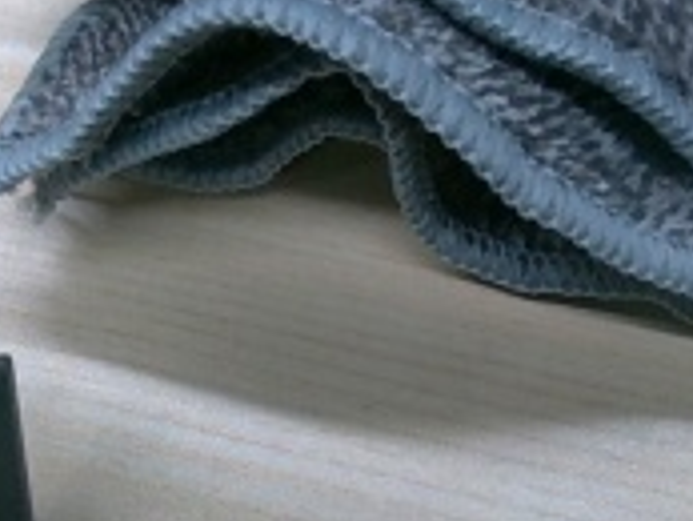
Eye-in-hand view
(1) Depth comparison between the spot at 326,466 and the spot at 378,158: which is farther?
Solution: It's the spot at 378,158.
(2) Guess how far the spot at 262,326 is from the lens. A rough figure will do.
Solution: Estimated at 11 centimeters.
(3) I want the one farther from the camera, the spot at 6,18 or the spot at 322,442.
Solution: The spot at 6,18 is further.
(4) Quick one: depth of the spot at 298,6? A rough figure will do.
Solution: It's 8 centimeters away.
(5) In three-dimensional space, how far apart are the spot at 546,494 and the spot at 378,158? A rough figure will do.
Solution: They're about 5 centimeters apart.
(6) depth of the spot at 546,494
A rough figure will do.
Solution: I'd estimate 10 centimeters.
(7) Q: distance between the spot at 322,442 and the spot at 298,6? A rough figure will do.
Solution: I'd say 5 centimeters.
